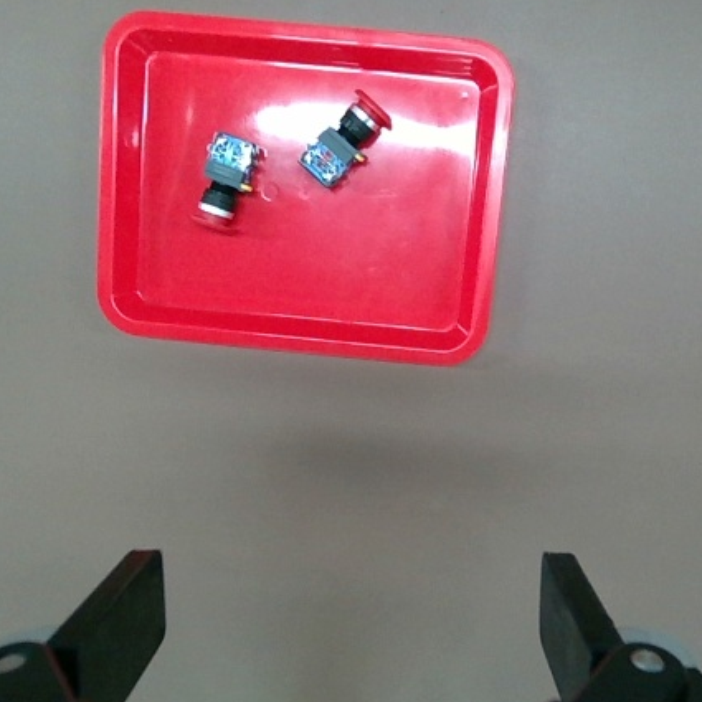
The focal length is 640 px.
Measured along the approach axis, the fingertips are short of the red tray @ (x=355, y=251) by 403 mm.
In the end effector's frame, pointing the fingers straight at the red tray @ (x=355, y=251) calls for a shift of 24 mm left and 90 mm up.
